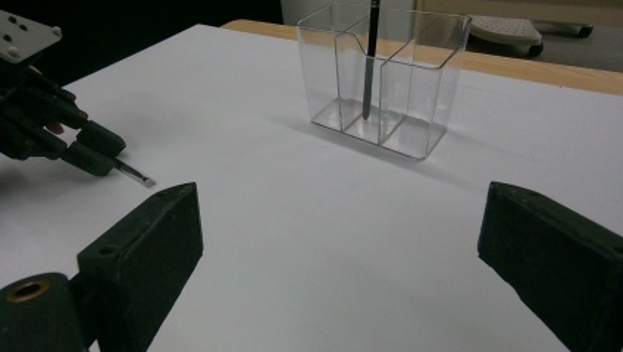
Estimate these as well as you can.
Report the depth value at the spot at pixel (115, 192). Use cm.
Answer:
That's 29.5 centimeters.
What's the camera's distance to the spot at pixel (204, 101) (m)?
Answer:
Around 0.401 meters.
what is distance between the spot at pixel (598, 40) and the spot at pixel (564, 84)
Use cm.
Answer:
I get 178.1 centimeters.
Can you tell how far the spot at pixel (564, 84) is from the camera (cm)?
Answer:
The spot at pixel (564, 84) sits about 36.5 centimeters away.
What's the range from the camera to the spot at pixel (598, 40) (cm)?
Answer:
Maybe 159.6 centimeters.
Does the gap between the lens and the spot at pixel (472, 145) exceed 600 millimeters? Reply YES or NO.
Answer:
NO
